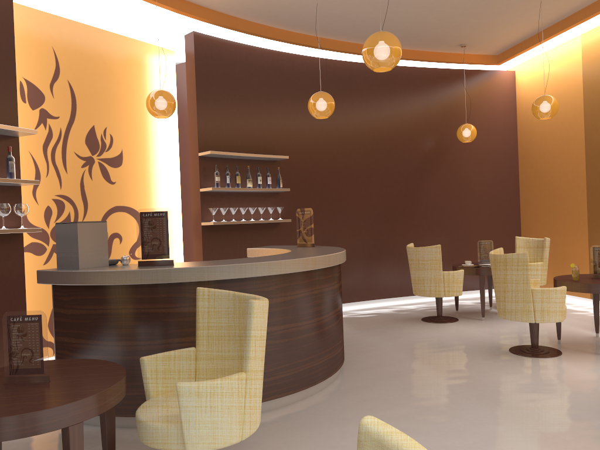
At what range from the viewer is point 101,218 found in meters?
6.22

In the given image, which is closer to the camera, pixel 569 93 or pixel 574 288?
pixel 574 288

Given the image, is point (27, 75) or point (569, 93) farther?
point (569, 93)

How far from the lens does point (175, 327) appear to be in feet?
11.6

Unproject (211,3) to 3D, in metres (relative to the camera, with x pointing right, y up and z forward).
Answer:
(-1.05, 2.63, 6.17)

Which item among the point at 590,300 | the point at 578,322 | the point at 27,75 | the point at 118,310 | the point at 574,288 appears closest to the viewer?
the point at 118,310

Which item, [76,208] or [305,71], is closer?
[76,208]

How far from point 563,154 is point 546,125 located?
24.9 inches

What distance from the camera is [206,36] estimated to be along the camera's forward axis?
661 centimetres

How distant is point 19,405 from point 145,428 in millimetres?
582

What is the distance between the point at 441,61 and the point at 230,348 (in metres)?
6.89

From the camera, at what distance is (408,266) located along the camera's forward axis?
27.4 ft

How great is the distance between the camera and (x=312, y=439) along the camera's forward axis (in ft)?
10.8

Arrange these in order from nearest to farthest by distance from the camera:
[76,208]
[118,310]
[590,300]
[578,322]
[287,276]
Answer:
1. [118,310]
2. [287,276]
3. [76,208]
4. [578,322]
5. [590,300]

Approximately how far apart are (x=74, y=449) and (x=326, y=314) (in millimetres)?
2413

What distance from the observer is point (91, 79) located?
20.2 ft

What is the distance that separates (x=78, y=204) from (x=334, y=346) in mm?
3507

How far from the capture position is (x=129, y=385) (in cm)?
355

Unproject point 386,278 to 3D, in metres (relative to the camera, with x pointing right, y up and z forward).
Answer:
(1.37, -0.85, 8.21)

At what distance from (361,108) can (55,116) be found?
14.3ft

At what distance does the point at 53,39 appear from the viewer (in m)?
5.80

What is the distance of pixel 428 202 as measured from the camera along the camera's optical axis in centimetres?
847

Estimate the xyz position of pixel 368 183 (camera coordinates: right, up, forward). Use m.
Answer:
(1.06, 0.65, 8.10)
